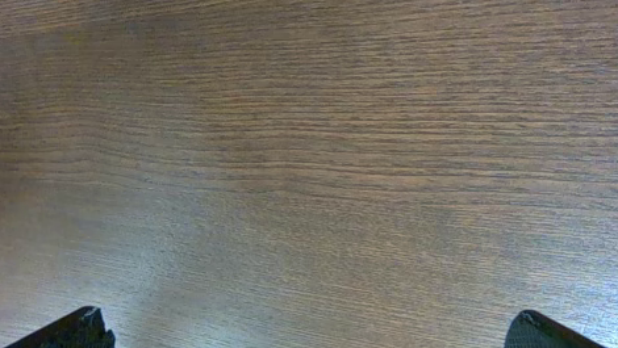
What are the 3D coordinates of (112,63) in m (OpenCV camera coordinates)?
(-0.127, -0.072, 0.275)

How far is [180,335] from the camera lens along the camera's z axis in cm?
29.7

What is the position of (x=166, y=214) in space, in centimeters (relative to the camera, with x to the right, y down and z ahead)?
(-9.4, 2.7, 28.2)

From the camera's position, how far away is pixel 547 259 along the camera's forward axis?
7.85 inches

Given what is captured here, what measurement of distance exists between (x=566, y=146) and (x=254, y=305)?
19.3 centimetres

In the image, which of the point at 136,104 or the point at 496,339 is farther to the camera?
the point at 136,104

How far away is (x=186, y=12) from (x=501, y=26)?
0.558 feet

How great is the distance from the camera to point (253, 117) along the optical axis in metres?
0.244

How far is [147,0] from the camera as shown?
0.839ft

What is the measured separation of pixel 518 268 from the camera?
0.205 m

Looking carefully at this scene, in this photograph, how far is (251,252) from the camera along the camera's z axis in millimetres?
262

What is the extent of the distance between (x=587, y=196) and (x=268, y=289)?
0.578ft

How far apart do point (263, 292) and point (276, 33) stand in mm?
153

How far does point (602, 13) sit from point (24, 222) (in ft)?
1.316

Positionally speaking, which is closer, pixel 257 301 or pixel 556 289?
pixel 556 289

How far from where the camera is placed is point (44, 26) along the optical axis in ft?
0.957

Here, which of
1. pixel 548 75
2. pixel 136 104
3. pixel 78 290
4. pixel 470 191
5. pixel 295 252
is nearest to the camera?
pixel 548 75

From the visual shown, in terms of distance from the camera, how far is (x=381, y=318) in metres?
0.237

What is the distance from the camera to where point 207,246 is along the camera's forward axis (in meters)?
0.274

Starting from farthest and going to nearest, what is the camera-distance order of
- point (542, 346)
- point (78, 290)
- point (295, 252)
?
point (78, 290)
point (295, 252)
point (542, 346)

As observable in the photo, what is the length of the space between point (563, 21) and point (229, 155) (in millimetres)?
180

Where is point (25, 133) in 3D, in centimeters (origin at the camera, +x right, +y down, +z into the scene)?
(-21.4, -3.1, 31.9)

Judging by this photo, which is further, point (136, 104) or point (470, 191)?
point (136, 104)
